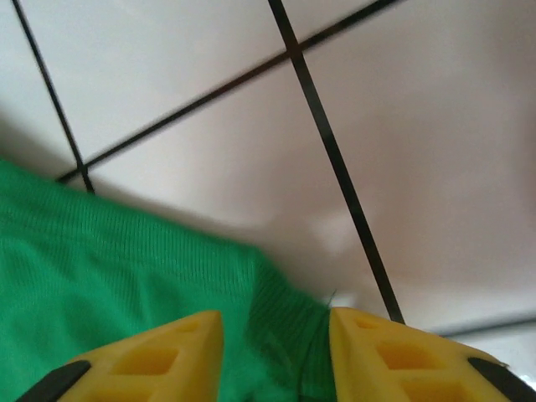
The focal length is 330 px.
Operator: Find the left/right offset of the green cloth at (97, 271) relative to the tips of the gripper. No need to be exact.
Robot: left 73 mm
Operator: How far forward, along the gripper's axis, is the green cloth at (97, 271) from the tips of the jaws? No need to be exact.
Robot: approx. 41 mm
